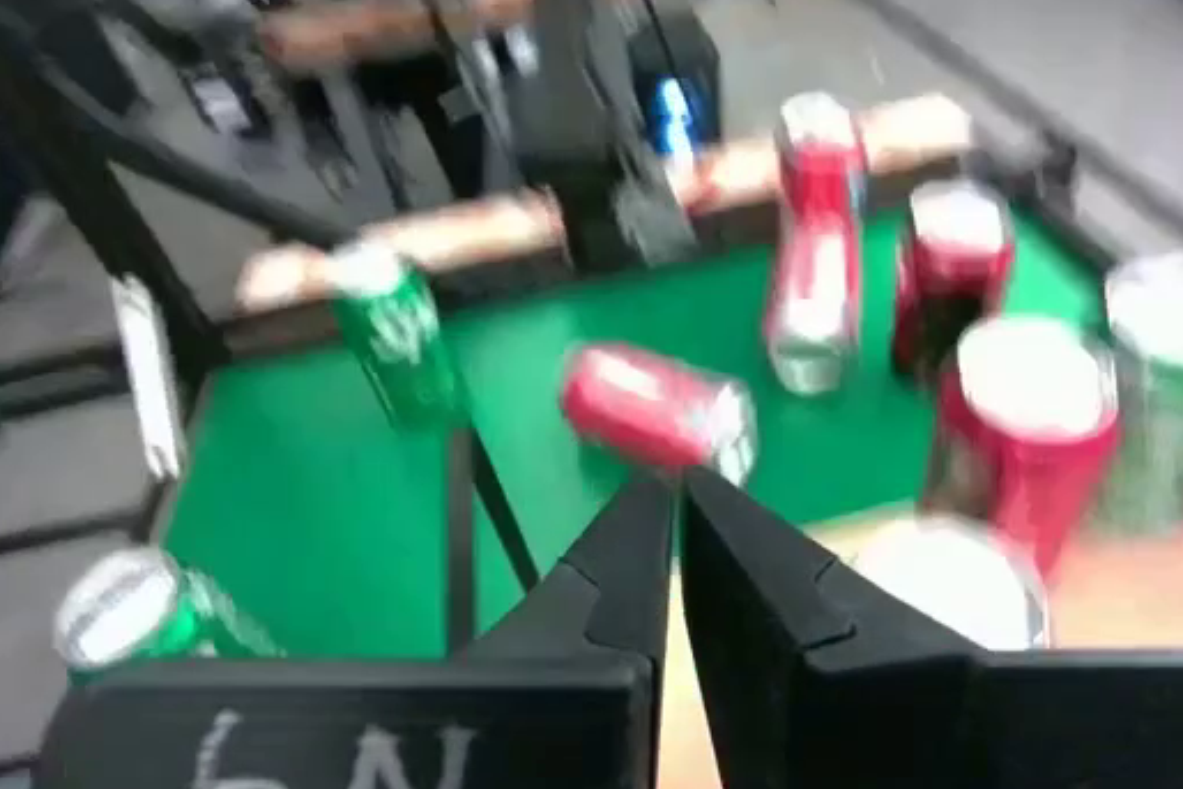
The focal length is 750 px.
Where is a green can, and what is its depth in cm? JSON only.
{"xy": [385, 302], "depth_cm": 48.9}
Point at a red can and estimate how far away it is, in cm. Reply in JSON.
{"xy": [1025, 396], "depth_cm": 27.8}
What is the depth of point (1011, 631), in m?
0.22
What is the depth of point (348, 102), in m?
1.52
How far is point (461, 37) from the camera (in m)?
1.44
